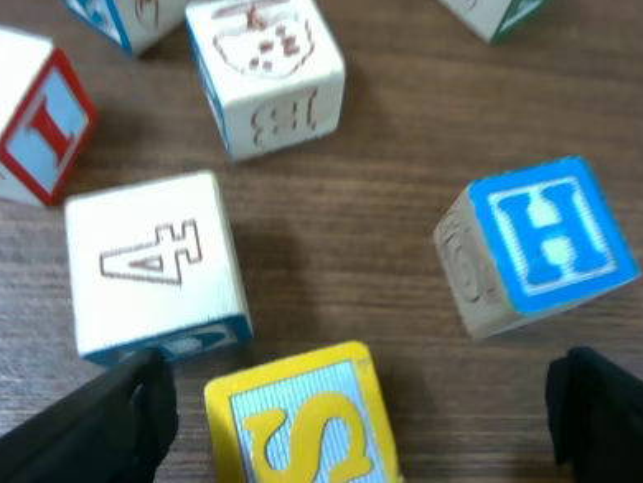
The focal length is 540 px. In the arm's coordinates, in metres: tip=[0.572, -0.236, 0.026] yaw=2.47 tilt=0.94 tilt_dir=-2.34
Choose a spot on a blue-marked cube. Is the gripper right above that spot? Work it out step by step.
Blue-marked cube: at (531, 249)
Spot straight below the gripper: (364, 377)
Offset right in the picture ≈ 0.034 m
Offset up in the picture ≈ 0.026 m
Picture right, in the arm's axes = (cos(yaw), sin(yaw)) = (cos(2.47), sin(2.47)) = (-0.783, 0.622)
Picture up, in the arm's axes = (-sin(yaw), cos(yaw)) = (-0.622, -0.783)
Move = offset right · picture right + offset up · picture up = 0.034 · (-0.783, 0.622) + 0.026 · (-0.622, -0.783) = (-0.043, 0.001) m
New position = tip + move = (0.572, -0.236) + (-0.043, 0.001) = (0.529, -0.235) m
Distance to move = √((-0.043)² + 0.001²) = 0.043 m
Lined up (within 0.02 m)? 0.043 ≥ 0.02, so no
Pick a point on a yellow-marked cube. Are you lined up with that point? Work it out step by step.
Yellow-marked cube: at (297, 416)
Spot straight below the gripper: (364, 377)
Offset right in the picture ≈ -0.011 m
Offset up in the picture ≈ -0.007 m
Picture right, in the arm's axes = (cos(yaw), sin(yaw)) = (cos(2.47), sin(2.47)) = (-0.783, 0.622)
Picture up, in the arm's axes = (-sin(yaw), cos(yaw)) = (-0.622, -0.783)
Move = offset right · picture right + offset up · picture up = -0.011 · (-0.783, 0.622) + (-0.007) · (-0.622, -0.783) = (0.013, -0.001) m
New position = tip + move = (0.572, -0.236) + (0.013, -0.001) = (0.585, -0.237) m
Distance to move = √(0.013² + (-0.001)²) = 0.013 m
Lined up (within 0.02 m)? 0.013 < 0.02, so yes
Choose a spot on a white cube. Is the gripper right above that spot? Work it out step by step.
White cube: at (267, 56)
Spot straight below the gripper: (364, 377)
Offset right in the picture ≈ -0.024 m
Offset up in the picture ≈ 0.069 m
Picture right, in the arm's axes = (cos(yaw), sin(yaw)) = (cos(2.47), sin(2.47)) = (-0.783, 0.622)
Picture up, in the arm's axes = (-sin(yaw), cos(yaw)) = (-0.622, -0.783)
Move = offset right · picture right + offset up · picture up = -0.024 · (-0.783, 0.622) + 0.069 · (-0.622, -0.783) = (-0.024, -0.069) m
New position = tip + move = (0.572, -0.236) + (-0.024, -0.069) = (0.548, -0.305) m
Distance to move = √((-0.024)² + (-0.069)²) = 0.073 m
Lined up (within 0.02 m)? 0.073 ≥ 0.02, so no
